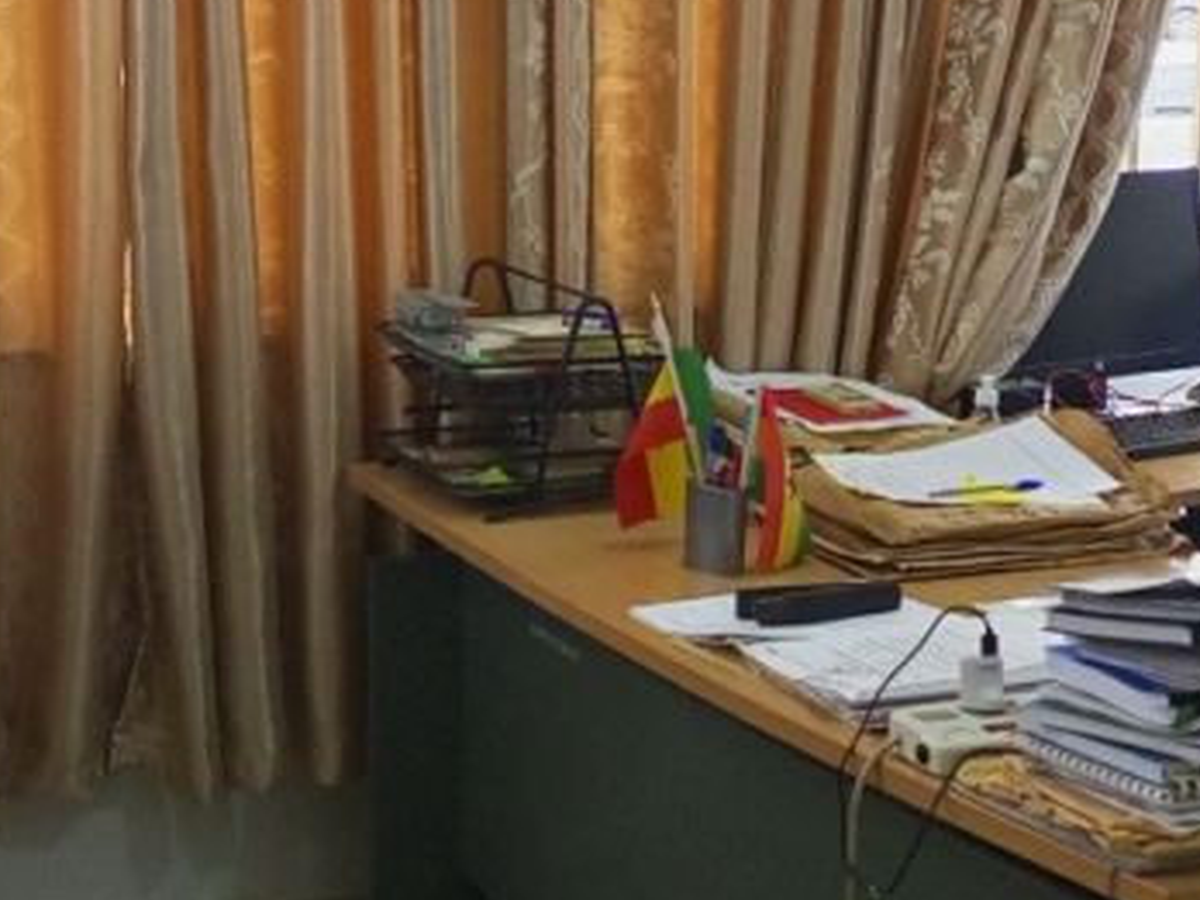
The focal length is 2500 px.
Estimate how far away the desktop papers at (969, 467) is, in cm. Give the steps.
Edges: (817, 461), (1095, 461)
Physical size: about 31.0 cm
Apparent size = 1095 - 817 = 278 px
Depth = focal length * physical size / apparent size = 2500 * 31.0 / 278 = 278.8 cm
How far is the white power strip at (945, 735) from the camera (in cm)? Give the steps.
Edges: (893, 744), (1019, 730)
Physical size: about 10.0 cm
Apparent size = sqrt((1019 - 893)^2 + (744 - 730)^2) = 127 px
Depth = focal length * physical size / apparent size = 2500 * 10.0 / 127 = 196.9 cm
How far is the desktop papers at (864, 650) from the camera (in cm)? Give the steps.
Edges: (633, 614), (1044, 619)
Physical size: about 37.3 cm
Apparent size = sqrt((1044 - 633)^2 + (619 - 614)^2) = 411 px
Depth = focal length * physical size / apparent size = 2500 * 37.3 / 411 = 226.9 cm
